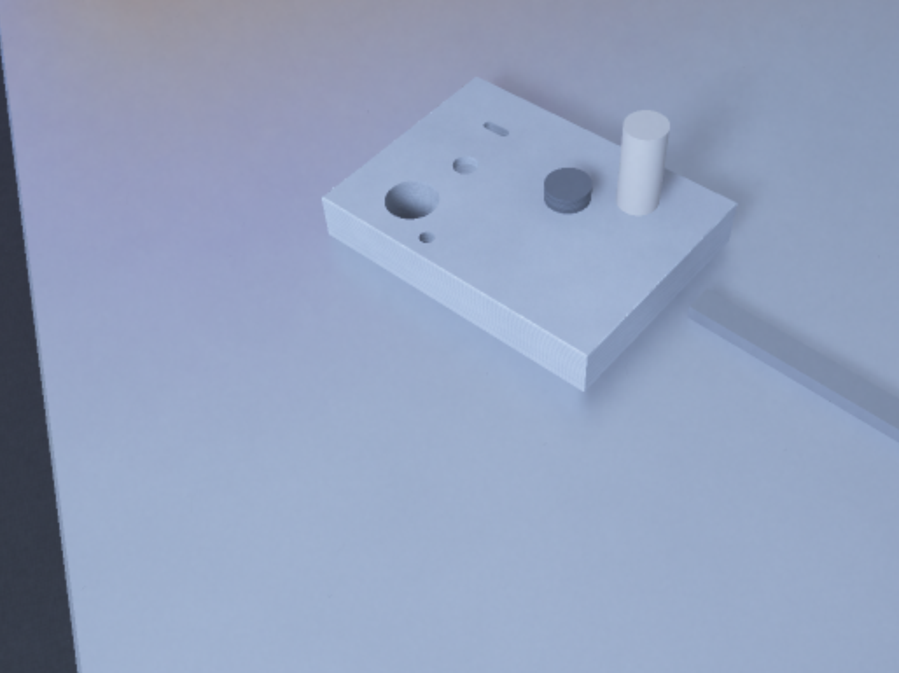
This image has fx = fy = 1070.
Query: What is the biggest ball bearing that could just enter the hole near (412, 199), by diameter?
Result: 1 inch
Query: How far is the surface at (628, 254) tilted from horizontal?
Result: 0°
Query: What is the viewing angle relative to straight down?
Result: 40°
